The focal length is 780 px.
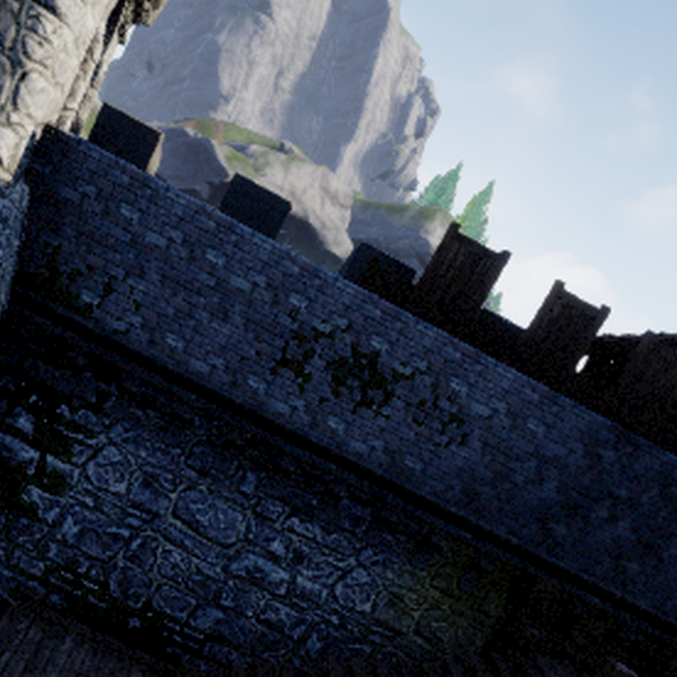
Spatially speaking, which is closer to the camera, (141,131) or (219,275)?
(219,275)

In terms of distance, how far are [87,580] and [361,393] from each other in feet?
19.7

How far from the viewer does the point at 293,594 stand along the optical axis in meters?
13.9

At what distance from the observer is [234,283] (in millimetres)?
12779

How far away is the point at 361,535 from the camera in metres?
13.9

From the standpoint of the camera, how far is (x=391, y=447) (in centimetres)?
1334

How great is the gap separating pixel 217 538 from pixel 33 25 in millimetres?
8430

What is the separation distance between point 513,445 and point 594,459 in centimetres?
141

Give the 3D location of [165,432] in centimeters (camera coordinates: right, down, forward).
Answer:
(-300, 165, 1319)

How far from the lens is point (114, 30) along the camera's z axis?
54.6ft

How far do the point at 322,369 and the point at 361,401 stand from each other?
852mm

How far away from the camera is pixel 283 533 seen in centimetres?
1376

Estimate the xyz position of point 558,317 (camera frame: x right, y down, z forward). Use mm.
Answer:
(3739, -252, 14485)

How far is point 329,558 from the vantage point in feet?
45.6

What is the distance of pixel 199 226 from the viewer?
1264 centimetres

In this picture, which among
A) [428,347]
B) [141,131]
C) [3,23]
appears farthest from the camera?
[141,131]

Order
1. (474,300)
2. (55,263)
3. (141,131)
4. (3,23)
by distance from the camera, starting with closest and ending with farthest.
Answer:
(3,23)
(55,263)
(474,300)
(141,131)

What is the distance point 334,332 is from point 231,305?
5.69 ft

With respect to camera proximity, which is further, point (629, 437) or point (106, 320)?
point (629, 437)

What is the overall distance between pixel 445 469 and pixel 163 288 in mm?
5607

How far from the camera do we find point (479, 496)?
1360 cm

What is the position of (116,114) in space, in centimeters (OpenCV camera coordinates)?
(-460, -447, 1643)
